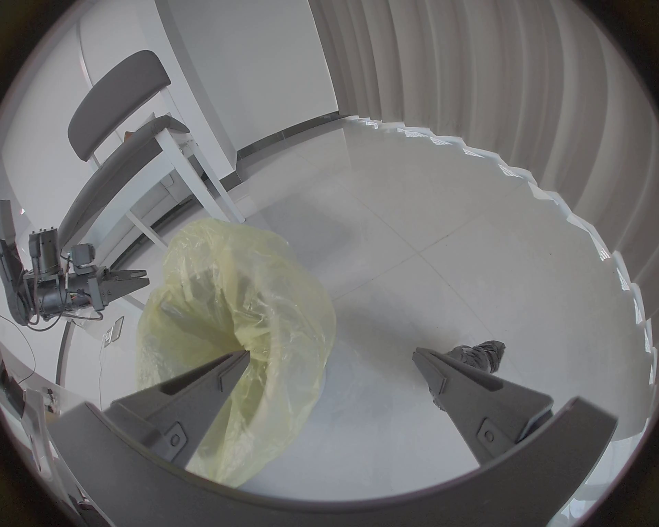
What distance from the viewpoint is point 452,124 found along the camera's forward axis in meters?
0.696

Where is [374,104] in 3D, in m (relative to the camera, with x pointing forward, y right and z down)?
(1.073, 0.356, -1.248)

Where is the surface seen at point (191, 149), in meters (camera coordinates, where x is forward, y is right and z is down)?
(0.430, -0.455, -0.380)

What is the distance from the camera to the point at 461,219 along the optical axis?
447 millimetres

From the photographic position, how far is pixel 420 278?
1.245ft

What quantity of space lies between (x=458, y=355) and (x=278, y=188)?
91.4 centimetres

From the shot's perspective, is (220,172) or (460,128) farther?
(220,172)

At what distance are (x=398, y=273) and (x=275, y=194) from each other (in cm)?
67.8

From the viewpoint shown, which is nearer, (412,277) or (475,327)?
(475,327)

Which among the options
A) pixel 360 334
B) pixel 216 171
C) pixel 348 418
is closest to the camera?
pixel 348 418

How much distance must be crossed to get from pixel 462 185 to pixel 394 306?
55.0 cm

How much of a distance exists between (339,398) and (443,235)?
0.462 m

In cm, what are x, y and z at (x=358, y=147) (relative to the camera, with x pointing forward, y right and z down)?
(94.1, 17.2, -69.7)

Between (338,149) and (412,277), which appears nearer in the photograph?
(412,277)

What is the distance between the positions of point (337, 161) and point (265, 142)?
3.711ft

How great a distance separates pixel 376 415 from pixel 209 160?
1.346m

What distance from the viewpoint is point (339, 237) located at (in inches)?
20.44

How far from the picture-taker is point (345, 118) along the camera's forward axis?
1567 mm

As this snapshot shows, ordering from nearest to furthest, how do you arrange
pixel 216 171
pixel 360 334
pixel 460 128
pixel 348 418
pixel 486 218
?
pixel 348 418 < pixel 360 334 < pixel 486 218 < pixel 460 128 < pixel 216 171

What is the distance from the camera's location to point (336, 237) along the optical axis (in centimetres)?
52.1

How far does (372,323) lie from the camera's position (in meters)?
0.351

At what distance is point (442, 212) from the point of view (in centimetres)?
48.1

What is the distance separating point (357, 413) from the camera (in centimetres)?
25.6
